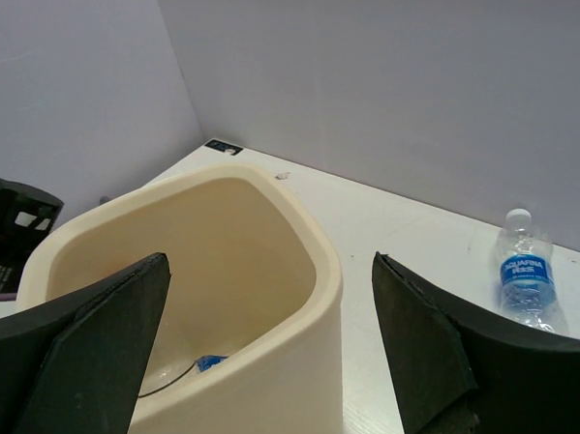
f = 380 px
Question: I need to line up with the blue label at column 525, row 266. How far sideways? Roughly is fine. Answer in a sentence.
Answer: The side-to-side move that centers the gripper on the blue label at column 525, row 266 is 30 cm right.

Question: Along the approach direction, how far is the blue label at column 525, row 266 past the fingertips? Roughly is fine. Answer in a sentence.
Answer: For the fingertips to be even with the blue label at column 525, row 266, the arm must advance 17 cm.

